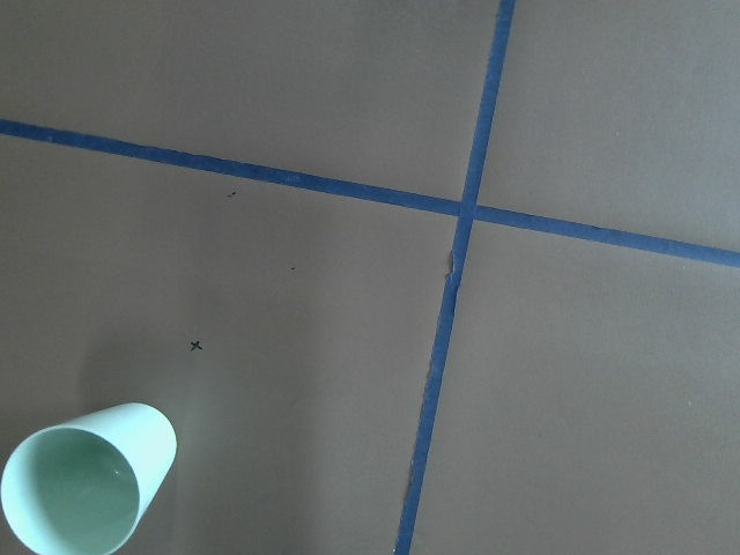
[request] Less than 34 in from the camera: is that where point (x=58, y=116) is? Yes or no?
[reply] yes
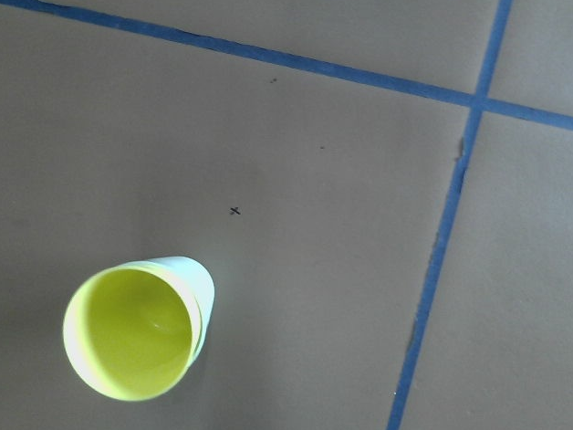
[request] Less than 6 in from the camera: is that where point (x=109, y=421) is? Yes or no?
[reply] no
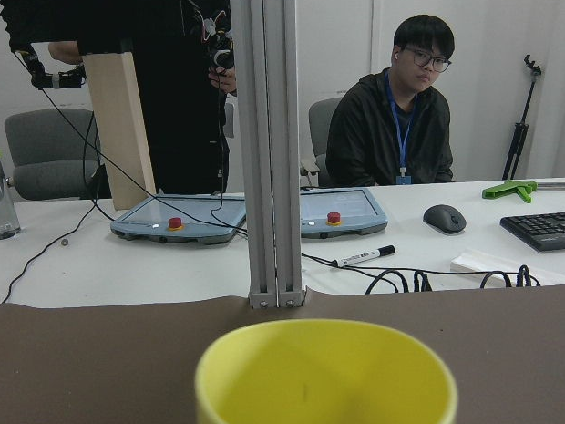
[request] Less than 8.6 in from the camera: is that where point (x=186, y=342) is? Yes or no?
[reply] no
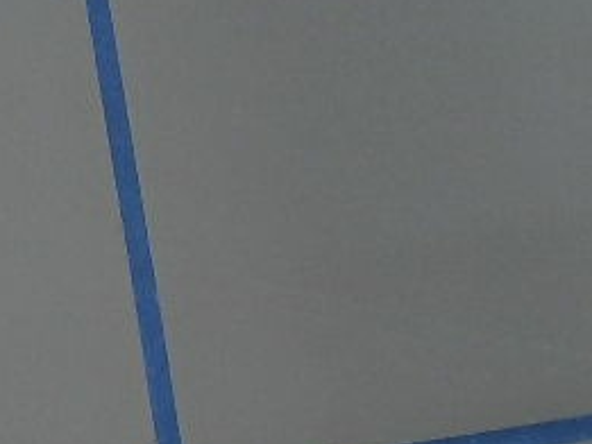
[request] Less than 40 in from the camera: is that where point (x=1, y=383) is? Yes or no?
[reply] yes
